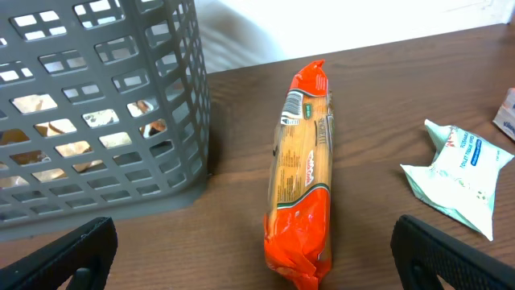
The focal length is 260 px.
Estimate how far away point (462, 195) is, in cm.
22.4
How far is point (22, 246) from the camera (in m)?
0.292
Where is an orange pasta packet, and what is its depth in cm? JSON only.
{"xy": [298, 246], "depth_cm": 17.6}
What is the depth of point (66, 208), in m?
0.260
